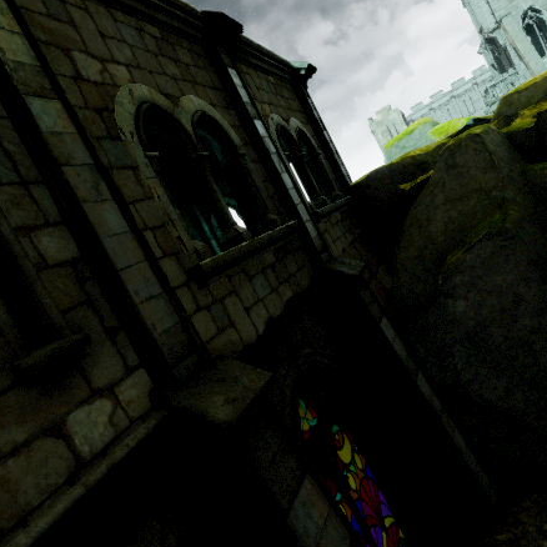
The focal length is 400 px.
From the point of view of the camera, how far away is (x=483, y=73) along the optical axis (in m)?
65.5

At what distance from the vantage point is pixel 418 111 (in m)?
70.8

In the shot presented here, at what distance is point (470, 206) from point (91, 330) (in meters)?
6.85

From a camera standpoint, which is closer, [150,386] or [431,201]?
[150,386]

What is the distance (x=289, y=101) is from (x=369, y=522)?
917cm

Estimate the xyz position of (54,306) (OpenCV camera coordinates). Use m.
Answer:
(-1.48, 0.22, 2.71)

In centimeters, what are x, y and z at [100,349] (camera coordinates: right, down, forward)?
(-124, 54, 288)

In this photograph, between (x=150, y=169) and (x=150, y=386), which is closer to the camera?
(x=150, y=386)

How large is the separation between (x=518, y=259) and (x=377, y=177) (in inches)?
146

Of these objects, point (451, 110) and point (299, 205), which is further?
point (451, 110)

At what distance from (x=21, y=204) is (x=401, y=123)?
65541 mm

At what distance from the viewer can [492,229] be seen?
21.9ft

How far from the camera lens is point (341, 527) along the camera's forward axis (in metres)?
3.51

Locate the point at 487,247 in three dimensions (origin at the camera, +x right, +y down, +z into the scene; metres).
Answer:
(3.63, -0.43, 6.73)

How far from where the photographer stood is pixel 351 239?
877cm

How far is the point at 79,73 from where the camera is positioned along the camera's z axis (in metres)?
3.63

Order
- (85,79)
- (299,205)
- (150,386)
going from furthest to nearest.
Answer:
1. (299,205)
2. (85,79)
3. (150,386)

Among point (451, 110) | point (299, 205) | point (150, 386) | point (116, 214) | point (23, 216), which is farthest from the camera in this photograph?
point (451, 110)

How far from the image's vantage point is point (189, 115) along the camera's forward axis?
495 cm

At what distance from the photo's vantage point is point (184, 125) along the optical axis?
4719 millimetres

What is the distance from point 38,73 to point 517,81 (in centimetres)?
4581

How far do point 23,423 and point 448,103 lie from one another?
3131 inches

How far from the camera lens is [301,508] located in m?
3.25
